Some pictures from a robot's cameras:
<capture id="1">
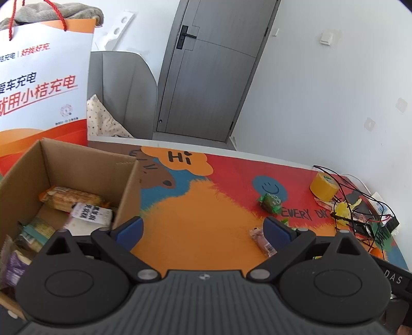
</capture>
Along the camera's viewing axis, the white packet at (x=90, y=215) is 18 cm out.
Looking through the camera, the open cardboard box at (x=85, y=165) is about 21 cm away.
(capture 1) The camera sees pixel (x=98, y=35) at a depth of 114 cm.
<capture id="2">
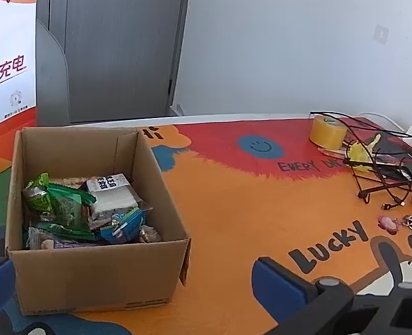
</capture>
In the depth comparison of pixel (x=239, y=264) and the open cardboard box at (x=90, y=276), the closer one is the open cardboard box at (x=90, y=276).
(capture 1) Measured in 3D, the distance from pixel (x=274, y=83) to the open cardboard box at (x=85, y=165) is 153 cm.
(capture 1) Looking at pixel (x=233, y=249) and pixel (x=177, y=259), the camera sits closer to pixel (x=177, y=259).
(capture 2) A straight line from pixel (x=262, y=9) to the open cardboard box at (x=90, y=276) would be 148 cm long.
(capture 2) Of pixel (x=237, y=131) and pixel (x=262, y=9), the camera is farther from pixel (x=262, y=9).
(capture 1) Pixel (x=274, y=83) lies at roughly 136 cm from the camera.
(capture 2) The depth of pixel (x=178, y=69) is 226 cm.
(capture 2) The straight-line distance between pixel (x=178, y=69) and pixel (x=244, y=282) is 201 cm.
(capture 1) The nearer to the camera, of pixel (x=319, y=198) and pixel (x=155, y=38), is pixel (x=319, y=198).
